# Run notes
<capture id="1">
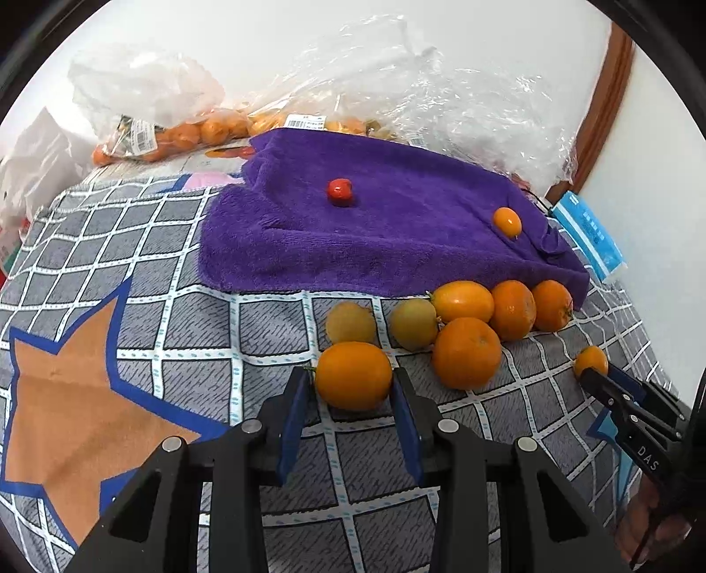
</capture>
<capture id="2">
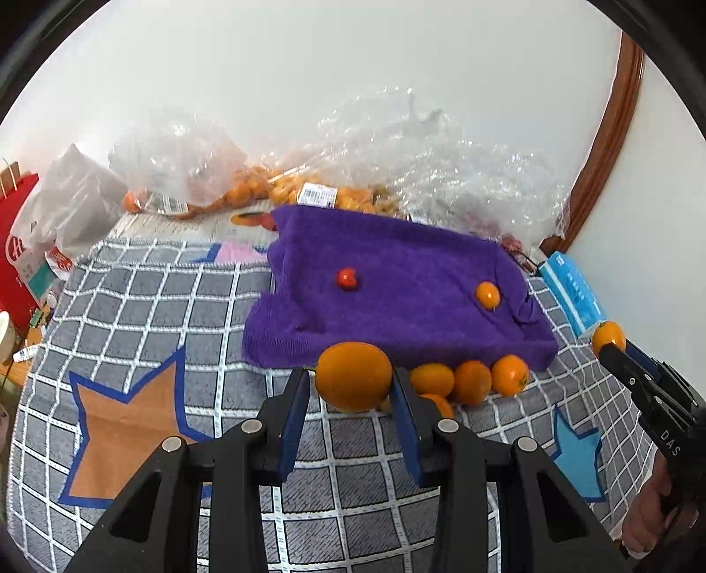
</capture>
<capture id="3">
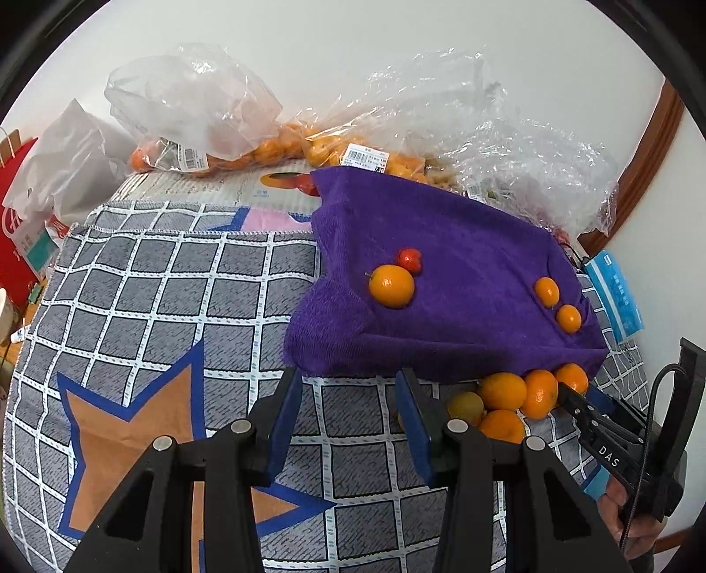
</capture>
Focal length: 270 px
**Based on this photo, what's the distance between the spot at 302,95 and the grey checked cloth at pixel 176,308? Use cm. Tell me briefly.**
About 34.2cm.

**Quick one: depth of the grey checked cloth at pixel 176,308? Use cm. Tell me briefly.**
Around 16.9cm.

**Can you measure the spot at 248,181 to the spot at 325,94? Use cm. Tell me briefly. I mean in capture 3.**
roughly 17.4cm

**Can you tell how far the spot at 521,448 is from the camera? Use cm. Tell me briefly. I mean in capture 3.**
About 6.3cm.

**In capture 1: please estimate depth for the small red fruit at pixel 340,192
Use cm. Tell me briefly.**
Looks like 20.5cm.

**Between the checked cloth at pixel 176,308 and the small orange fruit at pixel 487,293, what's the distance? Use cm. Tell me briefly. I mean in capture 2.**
Best guess: 35.5cm.

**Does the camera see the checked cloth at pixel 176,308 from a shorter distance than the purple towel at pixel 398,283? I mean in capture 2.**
Yes

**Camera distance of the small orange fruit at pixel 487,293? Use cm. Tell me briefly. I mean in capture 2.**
31.2cm.

